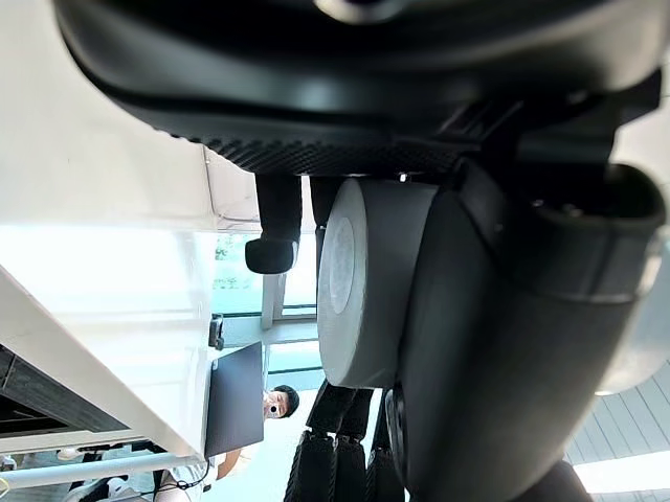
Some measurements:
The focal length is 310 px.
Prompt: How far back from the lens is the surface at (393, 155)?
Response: 6.6 centimetres

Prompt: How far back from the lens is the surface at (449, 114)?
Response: 4.6 centimetres

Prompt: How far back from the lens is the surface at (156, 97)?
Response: 4.5 centimetres

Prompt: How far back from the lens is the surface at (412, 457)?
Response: 6.2 centimetres

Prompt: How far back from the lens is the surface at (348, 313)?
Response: 7.5 centimetres

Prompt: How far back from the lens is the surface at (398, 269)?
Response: 6.7 centimetres

